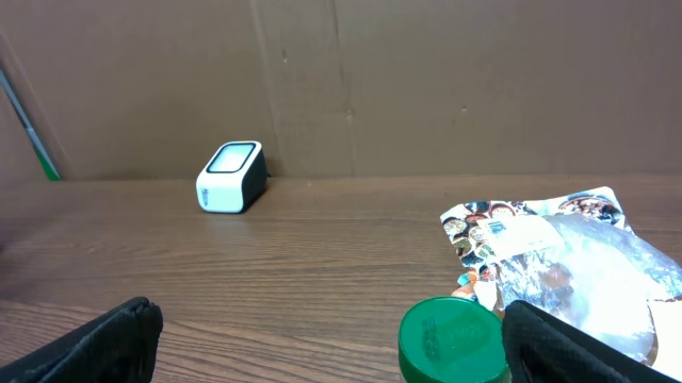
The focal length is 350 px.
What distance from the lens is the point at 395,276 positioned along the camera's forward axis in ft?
1.271

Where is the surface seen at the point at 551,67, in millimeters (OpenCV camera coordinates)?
(316, -182, 507)

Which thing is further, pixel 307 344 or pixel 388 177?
pixel 388 177

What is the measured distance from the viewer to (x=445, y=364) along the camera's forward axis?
190 mm

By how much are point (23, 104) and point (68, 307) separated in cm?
71.7

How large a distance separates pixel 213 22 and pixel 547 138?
605mm

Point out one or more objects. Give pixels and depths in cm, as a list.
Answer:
- jar (453, 340): 20.2 cm

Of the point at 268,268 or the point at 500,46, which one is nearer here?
the point at 268,268

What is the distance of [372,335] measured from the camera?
316 mm

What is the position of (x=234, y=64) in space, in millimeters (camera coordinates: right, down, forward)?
(-192, -234, 641)

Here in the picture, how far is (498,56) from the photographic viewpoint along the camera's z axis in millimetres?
520

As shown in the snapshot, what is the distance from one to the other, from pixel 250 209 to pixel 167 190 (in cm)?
24.9

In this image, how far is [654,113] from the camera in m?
0.497

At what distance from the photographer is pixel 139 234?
21.96 inches

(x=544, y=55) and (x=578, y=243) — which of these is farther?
(x=544, y=55)

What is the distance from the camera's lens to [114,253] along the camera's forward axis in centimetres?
51.1

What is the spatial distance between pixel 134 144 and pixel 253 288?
23.27 inches

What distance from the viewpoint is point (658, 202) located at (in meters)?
0.453
